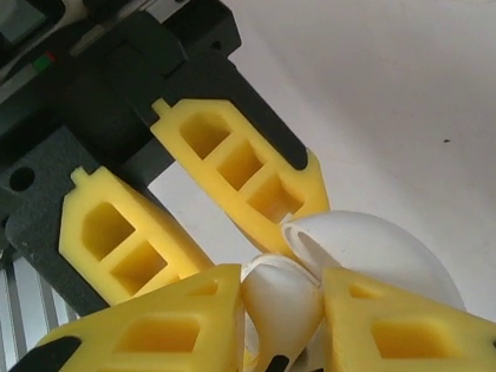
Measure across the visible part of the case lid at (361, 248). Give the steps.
True size ≈ 3.3 cm
Opposite edges: (283, 230), (444, 268)
Size in the image = √((444 − 283)² + (268 − 230)²) = 165 px
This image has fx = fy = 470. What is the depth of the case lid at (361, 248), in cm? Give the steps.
Depth = focal length × true size ÷ size in the image = 470 × 3.3 ÷ 165 = 9.4 cm
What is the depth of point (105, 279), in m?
0.103
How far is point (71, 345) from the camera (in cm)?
6.1
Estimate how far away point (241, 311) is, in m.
0.080
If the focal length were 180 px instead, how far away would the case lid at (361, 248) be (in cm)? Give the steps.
Depth = focal length × true size ÷ size in the image = 180 × 3.3 ÷ 165 = 3.6 cm
